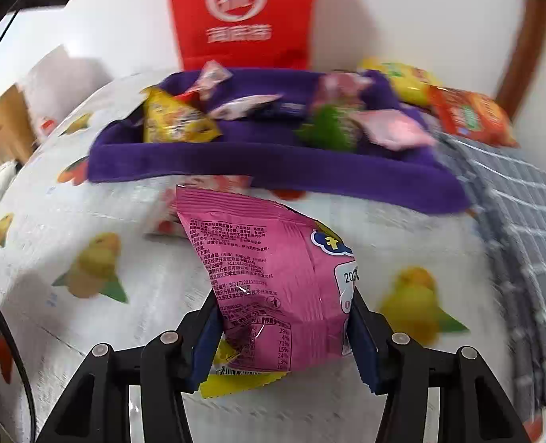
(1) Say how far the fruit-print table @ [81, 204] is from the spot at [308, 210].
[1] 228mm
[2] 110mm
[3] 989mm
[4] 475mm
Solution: [1]
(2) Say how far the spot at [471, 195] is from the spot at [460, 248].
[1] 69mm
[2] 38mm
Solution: [1]
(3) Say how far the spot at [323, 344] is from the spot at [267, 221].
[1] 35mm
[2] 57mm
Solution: [2]
